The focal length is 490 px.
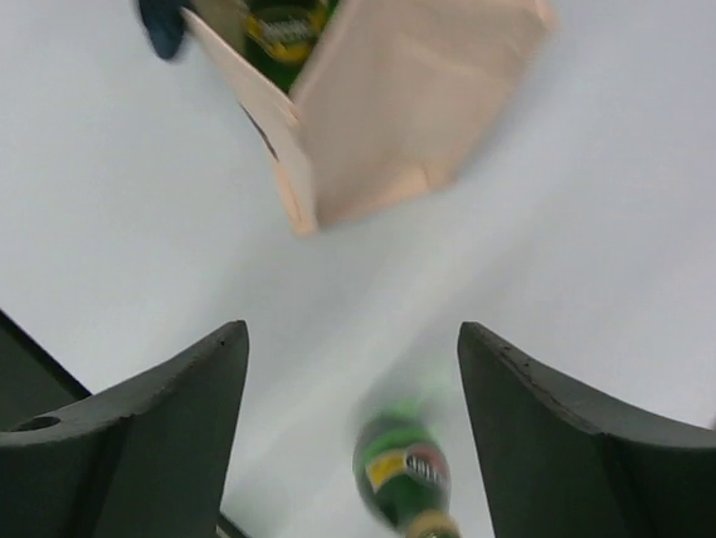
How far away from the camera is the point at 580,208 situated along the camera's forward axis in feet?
1.453

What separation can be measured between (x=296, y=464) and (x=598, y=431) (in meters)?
0.385

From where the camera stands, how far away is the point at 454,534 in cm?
24.2

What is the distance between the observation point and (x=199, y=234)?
0.424m

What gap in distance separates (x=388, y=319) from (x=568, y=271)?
167mm

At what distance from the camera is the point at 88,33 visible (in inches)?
16.96

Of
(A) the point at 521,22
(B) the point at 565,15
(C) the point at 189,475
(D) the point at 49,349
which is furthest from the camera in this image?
(B) the point at 565,15

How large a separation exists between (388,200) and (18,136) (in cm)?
32.6

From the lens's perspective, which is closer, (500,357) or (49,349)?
(500,357)

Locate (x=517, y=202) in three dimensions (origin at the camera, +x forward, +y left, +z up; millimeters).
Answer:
(440, -143, 60)

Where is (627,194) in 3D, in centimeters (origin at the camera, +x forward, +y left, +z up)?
(44.6, -24.5, 6.8)

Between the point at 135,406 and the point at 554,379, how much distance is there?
0.078 metres

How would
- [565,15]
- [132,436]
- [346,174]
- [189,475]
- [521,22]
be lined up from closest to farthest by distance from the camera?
1. [132,436]
2. [189,475]
3. [521,22]
4. [346,174]
5. [565,15]

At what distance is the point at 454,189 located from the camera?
438 millimetres

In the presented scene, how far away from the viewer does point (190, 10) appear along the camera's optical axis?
0.192 metres

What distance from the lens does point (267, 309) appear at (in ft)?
1.386

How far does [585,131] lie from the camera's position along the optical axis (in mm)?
448

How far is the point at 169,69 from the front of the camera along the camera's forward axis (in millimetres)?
432

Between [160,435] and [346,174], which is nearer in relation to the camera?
[160,435]

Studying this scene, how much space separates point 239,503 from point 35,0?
1.548 feet

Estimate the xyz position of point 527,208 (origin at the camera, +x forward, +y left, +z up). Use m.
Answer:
(0.440, -0.152, 0.054)

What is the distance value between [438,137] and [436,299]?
0.482 ft

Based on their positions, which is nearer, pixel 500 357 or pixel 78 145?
pixel 500 357
